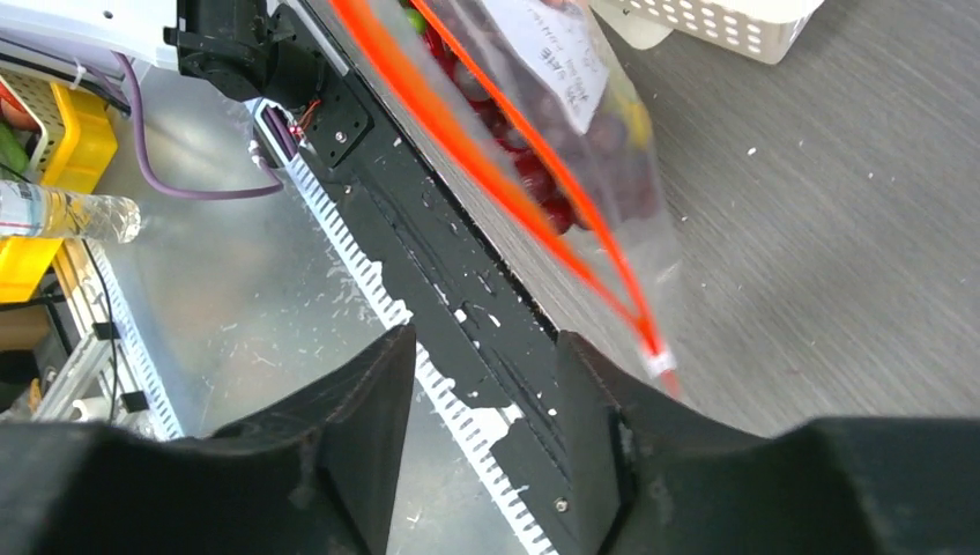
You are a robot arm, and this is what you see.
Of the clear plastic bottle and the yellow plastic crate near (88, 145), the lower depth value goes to the clear plastic bottle.
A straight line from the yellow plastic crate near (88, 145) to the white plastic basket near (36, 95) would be 10.1 cm long.
